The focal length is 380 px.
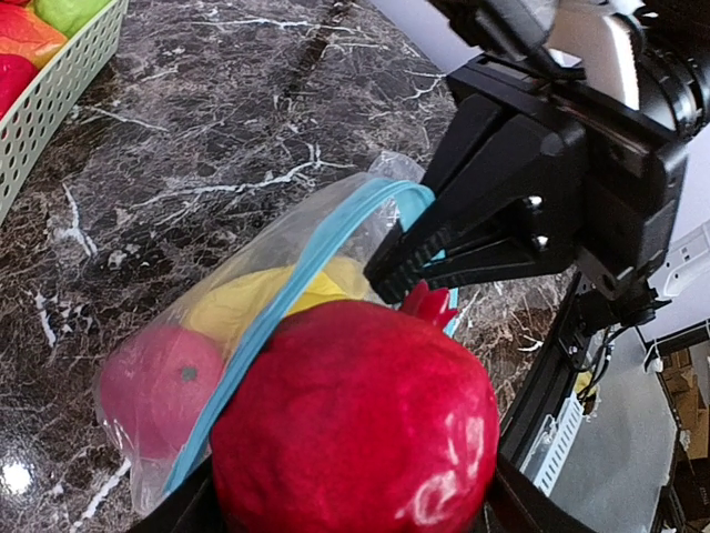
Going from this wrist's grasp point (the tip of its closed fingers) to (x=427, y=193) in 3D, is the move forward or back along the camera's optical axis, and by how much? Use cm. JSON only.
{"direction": "forward", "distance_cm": 2.7}

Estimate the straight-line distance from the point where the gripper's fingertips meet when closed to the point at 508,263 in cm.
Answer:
9.1

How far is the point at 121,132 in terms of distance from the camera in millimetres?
282

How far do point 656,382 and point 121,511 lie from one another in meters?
0.923

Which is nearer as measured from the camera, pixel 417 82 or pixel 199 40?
pixel 199 40

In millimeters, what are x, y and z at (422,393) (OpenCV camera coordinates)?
(13, 21, 61)

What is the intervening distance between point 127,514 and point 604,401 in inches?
23.99

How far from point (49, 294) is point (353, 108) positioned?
38.2 centimetres

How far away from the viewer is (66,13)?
0.662 feet

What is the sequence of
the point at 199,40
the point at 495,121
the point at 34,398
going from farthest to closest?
the point at 199,40
the point at 34,398
the point at 495,121

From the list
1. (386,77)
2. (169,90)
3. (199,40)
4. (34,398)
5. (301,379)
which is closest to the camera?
(301,379)

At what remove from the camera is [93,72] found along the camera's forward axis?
27.3 centimetres

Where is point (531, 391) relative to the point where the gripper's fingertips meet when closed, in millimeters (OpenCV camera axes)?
(216, 90, 302)

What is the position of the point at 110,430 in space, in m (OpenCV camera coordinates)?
(-0.147, 0.101, 0.192)

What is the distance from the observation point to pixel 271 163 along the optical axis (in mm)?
345

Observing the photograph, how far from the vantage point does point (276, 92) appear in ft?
1.274

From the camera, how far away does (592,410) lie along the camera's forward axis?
17.45 inches

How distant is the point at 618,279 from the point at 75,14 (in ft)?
1.282

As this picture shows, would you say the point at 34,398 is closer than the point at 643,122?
No

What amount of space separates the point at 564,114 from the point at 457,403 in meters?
0.090

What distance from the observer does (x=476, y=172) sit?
0.111 metres

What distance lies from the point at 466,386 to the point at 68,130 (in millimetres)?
354

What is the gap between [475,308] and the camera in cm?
40.0

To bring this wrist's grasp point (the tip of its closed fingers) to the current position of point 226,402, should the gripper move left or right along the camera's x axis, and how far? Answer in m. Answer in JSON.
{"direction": "left", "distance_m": 0.027}

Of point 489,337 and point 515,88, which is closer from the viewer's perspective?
point 515,88

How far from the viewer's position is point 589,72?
89 mm

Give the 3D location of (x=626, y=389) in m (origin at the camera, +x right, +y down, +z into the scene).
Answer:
(0.492, 0.212, 0.518)
